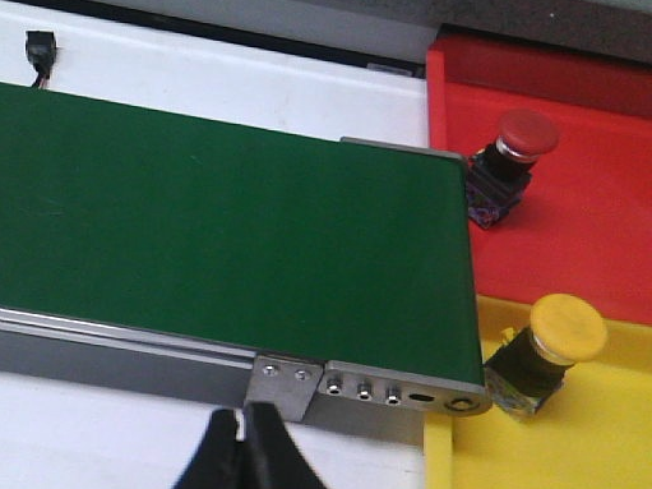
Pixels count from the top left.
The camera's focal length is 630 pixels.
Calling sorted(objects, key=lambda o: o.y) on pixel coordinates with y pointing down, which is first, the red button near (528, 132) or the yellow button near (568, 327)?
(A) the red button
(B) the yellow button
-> (A)
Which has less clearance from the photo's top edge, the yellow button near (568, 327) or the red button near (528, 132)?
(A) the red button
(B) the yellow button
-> (A)
